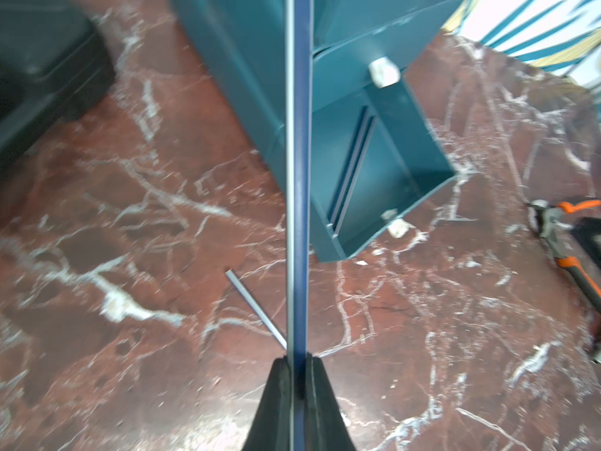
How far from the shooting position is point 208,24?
0.229 metres

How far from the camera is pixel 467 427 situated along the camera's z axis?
0.307m

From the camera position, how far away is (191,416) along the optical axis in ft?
0.720

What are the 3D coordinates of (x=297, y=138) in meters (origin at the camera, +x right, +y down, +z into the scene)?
(-0.001, -0.022, 0.067)

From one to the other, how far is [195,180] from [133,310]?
0.416 feet

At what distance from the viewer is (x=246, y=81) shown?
0.225 m

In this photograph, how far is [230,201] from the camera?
0.884 ft

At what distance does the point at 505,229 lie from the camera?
40.3 cm

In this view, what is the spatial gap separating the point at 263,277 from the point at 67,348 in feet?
0.554

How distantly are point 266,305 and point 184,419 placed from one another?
0.112 metres

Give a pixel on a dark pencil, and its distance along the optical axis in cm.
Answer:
(298, 175), 6.9 cm

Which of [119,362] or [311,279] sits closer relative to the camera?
[119,362]

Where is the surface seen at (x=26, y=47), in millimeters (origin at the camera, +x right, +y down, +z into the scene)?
(-198, -121, 179)

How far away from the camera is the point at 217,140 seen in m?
0.279

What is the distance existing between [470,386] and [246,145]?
389mm

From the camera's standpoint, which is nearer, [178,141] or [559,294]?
[178,141]

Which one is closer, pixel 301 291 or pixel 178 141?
pixel 301 291

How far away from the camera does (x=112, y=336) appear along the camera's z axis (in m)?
0.213
